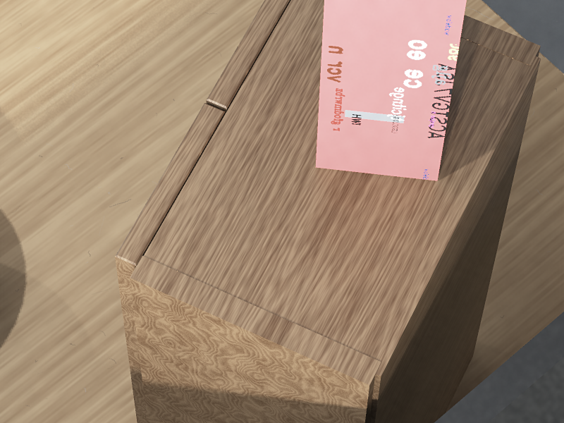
Q1. How far does the spot at pixel (x=553, y=21) lie from the point of view of this shot?
(A) 1.84 m (B) 1.28 m (C) 0.89 m (D) 2.64 m
A1. (D) 2.64 m

Q2. distance from camera to the spot at pixel (x=327, y=267)?
(A) 1.22 m (B) 1.94 m
A2. (A) 1.22 m

Q3. What depth does the camera see the spot at pixel (x=354, y=43) at?
(A) 1.97 m (B) 3.47 m (C) 1.12 m
A3. (C) 1.12 m

